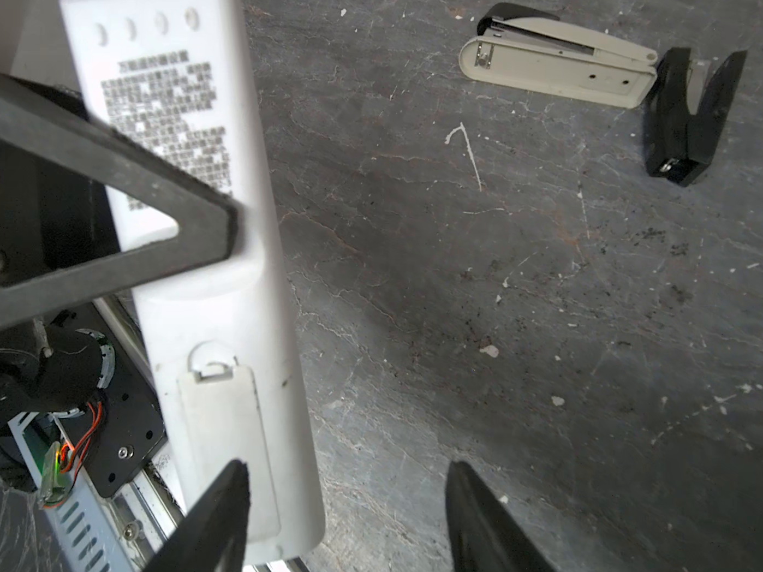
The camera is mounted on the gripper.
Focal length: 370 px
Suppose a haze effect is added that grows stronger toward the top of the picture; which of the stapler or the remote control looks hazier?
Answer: The stapler
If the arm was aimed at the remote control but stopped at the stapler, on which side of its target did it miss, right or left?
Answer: Right
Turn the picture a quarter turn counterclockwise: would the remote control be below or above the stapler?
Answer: Below
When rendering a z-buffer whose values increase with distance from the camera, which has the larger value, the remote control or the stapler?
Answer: The stapler
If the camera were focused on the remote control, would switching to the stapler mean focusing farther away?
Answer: Yes
